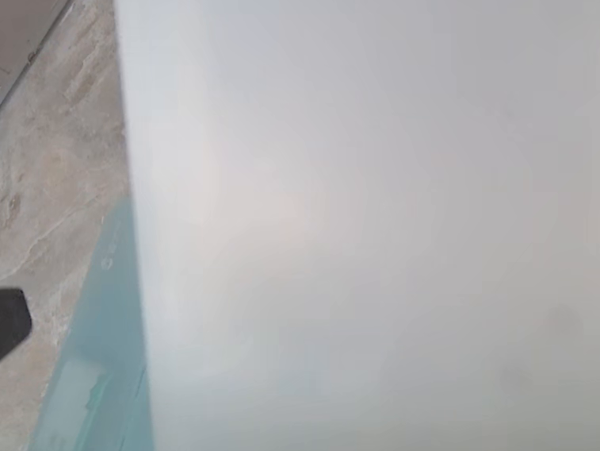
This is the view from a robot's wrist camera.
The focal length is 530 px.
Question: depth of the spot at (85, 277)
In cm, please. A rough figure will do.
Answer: About 52 cm.

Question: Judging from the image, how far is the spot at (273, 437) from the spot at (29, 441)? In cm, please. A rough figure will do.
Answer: About 47 cm.

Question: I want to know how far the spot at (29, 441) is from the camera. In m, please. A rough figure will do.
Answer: About 0.48 m.

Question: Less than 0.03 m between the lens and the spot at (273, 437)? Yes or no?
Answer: No.

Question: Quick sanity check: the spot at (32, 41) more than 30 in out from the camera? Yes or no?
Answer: No.

